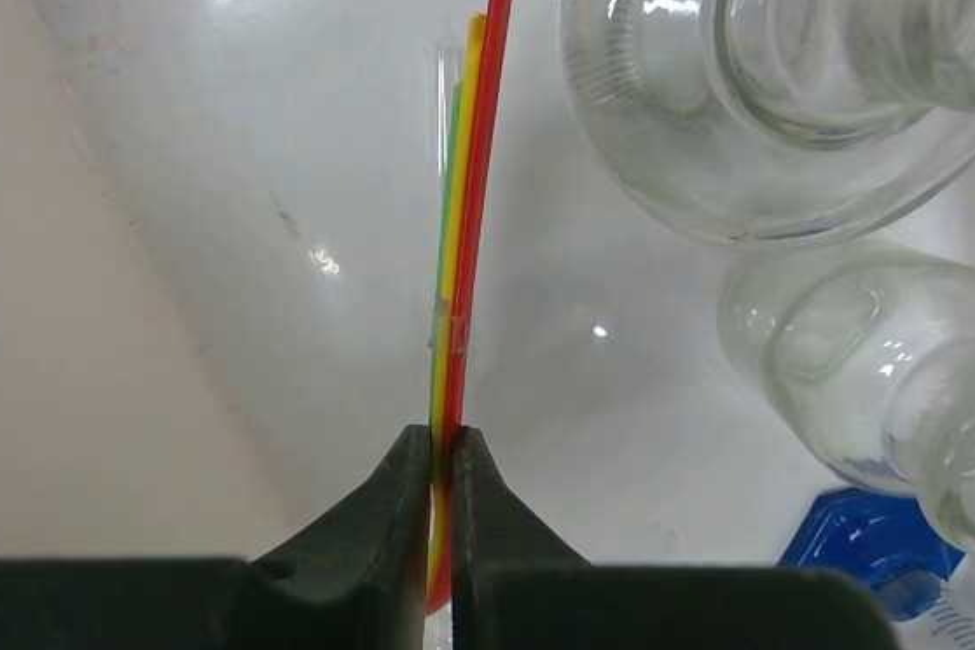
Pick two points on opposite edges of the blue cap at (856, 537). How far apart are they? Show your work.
Real size ≈ 4.3 cm
Endpoints: (808, 513), (945, 581)
Apparent size = √((945 − 808)² + (581 − 513)²) = 153 px
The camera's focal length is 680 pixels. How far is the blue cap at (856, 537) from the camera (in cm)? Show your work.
Distance from the camera = focal length × real size ÷ apparent size = 680 × 4.3 ÷ 153 = 19.1 cm
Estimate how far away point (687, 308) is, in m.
0.177
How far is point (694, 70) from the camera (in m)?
0.101
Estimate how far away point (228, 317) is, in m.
0.175
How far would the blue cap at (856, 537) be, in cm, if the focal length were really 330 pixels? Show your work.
Distance from the camera = focal length × real size ÷ apparent size = 330 × 4.3 ÷ 153 = 9.3 cm
